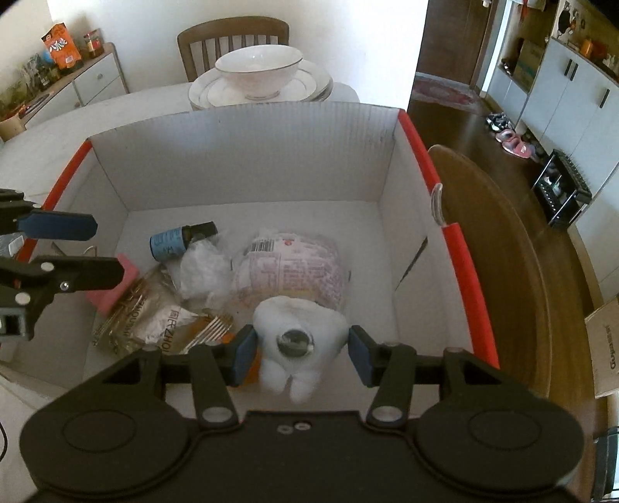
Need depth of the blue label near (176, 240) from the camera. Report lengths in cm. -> 23.1 cm
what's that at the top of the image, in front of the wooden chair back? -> a white bowl on stacked plates
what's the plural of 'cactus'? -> cacti or cactuses
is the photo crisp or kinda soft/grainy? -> a bit soft and grainy
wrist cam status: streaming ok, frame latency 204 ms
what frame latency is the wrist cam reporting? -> The wrist cam is reporting a frame latency of 204 ms.
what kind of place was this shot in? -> inside a home, by a dining table
